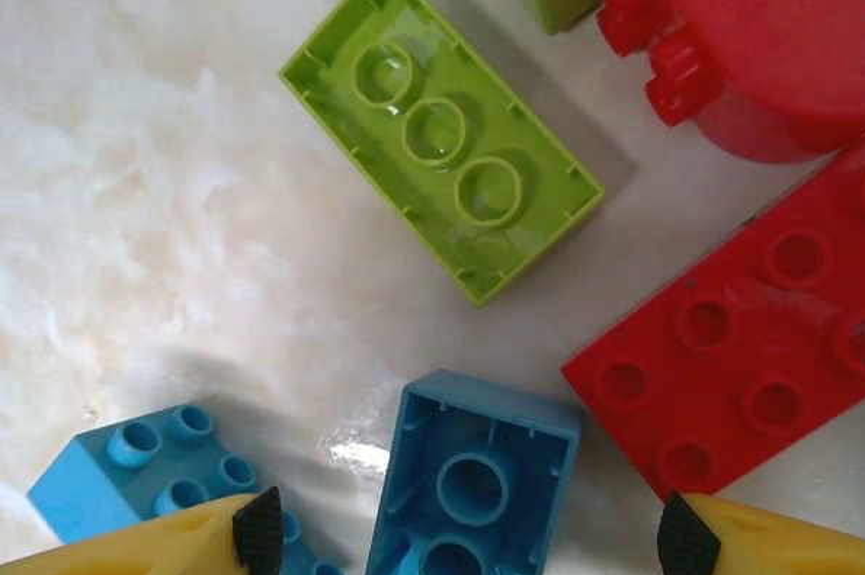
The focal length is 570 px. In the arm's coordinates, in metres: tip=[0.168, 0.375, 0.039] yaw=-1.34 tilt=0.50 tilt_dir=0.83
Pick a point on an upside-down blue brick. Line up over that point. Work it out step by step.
Upside-down blue brick: pixel (465, 519)
Spot straight below the gripper: (488, 495)
Offset right in the image ≈ -0.003 m
Offset up in the image ≈ -0.004 m
Image right, in the arm's axes = (cos(yaw), sin(yaw)) = (cos(-1.34), sin(-1.34)) = (0.229, -0.973)
Image up, in the arm's axes = (-sin(yaw), cos(yaw)) = (0.973, 0.229)
Move = offset right * image right + offset up * image up = -0.003 * (0.229, -0.973) + (-0.004) * (0.973, 0.229) = (-0.005, 0.002) m
Goal = tip + move = (0.168, 0.375) + (-0.005, 0.002) = (0.163, 0.377) m
Distance to move = sqrt((-0.005)^2 + 0.002^2) = 0.005 m
Lined up before the move (within 0.02 m)? 0.005 < 0.02, so yes
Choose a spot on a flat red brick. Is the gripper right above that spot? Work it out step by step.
Flat red brick: pixel (771, 337)
Spot straight below the gripper: (488, 495)
Offset right in the image ≈ 0.047 m
Offset up in the image ≈ 0.030 m
Image right, in the arm's axes = (cos(yaw), sin(yaw)) = (cos(-1.34), sin(-1.34)) = (0.229, -0.973)
Image up, in the arm's axes = (-sin(yaw), cos(yaw)) = (0.973, 0.229)
Move = offset right * image right + offset up * image up = 0.047 * (0.229, -0.973) + 0.030 * (0.973, 0.229) = (0.040, -0.039) m
Goal = tip + move = (0.168, 0.375) + (0.040, -0.039) = (0.208, 0.336) m
Distance to move = sqrt(0.040^2 + (-0.039)^2) = 0.056 m
Lined up (within 0.02 m)? 0.056 >= 0.02, so no
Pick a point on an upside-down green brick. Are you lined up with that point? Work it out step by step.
Upside-down green brick: pixel (441, 148)
Spot straight below the gripper: (488, 495)
Offset right in the image ≈ -0.011 m
Offset up in the image ≈ 0.065 m
Image right, in the arm's axes = (cos(yaw), sin(yaw)) = (cos(-1.34), sin(-1.34)) = (0.229, -0.973)
Image up, in the arm's axes = (-sin(yaw), cos(yaw)) = (0.973, 0.229)
Move = offset right * image right + offset up * image up = -0.011 * (0.229, -0.973) + 0.065 * (0.973, 0.229) = (0.061, 0.026) m
Goal = tip + move = (0.168, 0.375) + (0.061, 0.026) = (0.229, 0.401) m
Distance to move = sqrt(0.061^2 + 0.026^2) = 0.066 m
Lined up (within 0.02 m)? 0.066 >= 0.02, so no
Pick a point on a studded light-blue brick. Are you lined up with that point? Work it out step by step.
Studded light-blue brick: pixel (160, 461)
Spot straight below the gripper: (488, 495)
Offset right in the image ≈ -0.073 m
Offset up in the image ≈ 0.001 m
Image right, in the arm's axes = (cos(yaw), sin(yaw)) = (cos(-1.34), sin(-1.34)) = (0.229, -0.973)
Image up, in the arm's axes = (-sin(yaw), cos(yaw)) = (0.973, 0.229)
Move = offset right * image right + offset up * image up = -0.073 * (0.229, -0.973) + 0.001 * (0.973, 0.229) = (-0.016, 0.071) m
Goal = tip + move = (0.168, 0.375) + (-0.016, 0.071) = (0.152, 0.446) m
Distance to move = sqrt((-0.016)^2 + 0.071^2) = 0.073 m
Lined up (within 0.02 m)? 0.073 >= 0.02, so no
